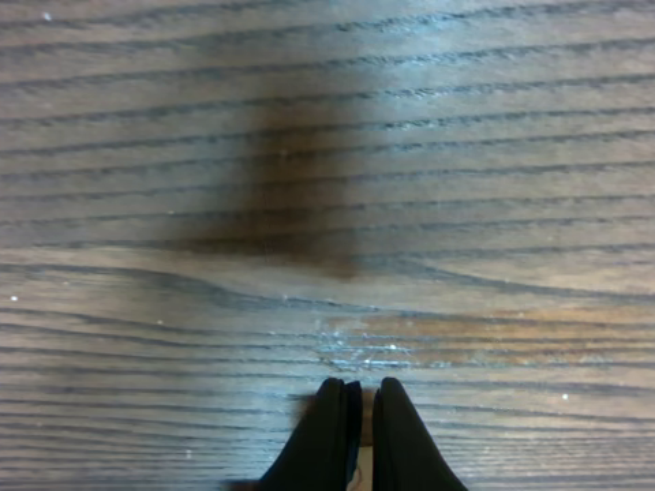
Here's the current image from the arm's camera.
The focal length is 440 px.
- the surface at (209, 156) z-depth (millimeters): 112
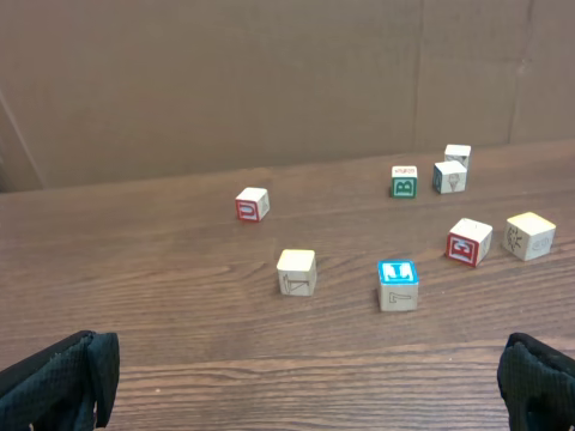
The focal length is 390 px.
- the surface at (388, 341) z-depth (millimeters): 297
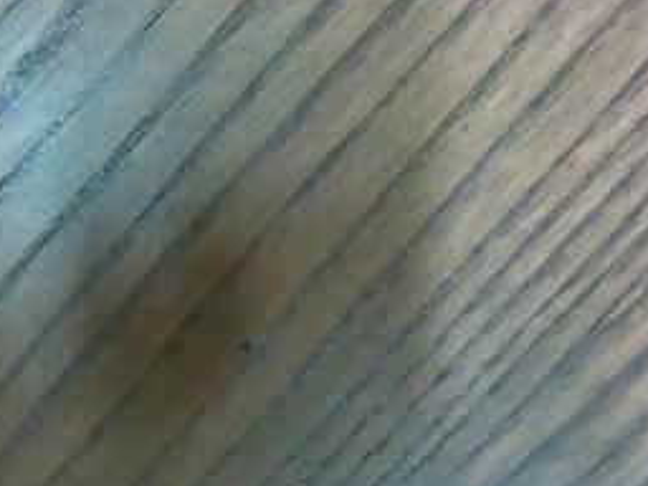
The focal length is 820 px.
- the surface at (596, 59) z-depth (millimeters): 159
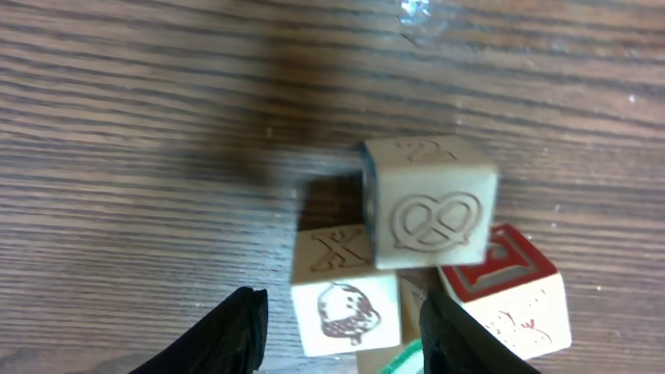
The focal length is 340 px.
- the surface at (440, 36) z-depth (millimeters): 98
